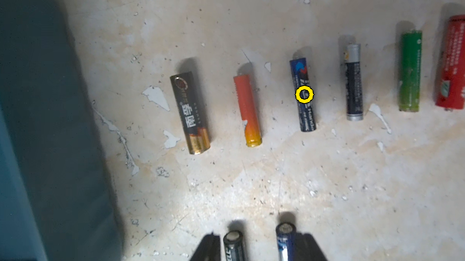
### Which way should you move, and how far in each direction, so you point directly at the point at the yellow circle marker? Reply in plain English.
Pointing the fingers straight at the point at the yellow circle marker calls for a shift of 1.2 inches right and 0.9 inches up.

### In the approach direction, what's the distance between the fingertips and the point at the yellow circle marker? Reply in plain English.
The approach depth from the fingertips to the point at the yellow circle marker is about 3.1 inches.

